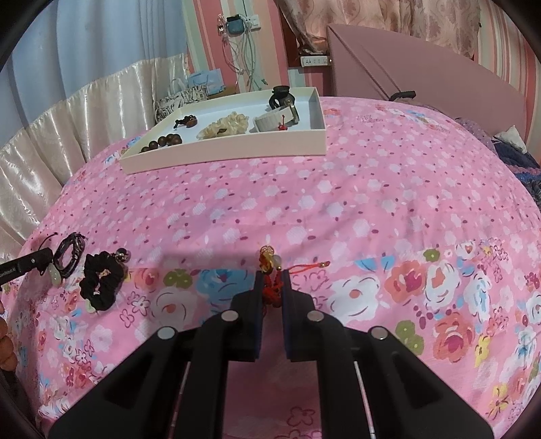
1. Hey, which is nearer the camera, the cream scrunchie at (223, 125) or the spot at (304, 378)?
spot at (304, 378)
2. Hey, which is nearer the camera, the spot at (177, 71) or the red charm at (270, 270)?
red charm at (270, 270)
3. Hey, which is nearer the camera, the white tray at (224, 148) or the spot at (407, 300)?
spot at (407, 300)
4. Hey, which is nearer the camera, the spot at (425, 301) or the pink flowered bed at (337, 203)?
spot at (425, 301)
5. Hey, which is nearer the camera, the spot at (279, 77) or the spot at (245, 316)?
spot at (245, 316)
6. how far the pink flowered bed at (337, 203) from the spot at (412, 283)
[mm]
95
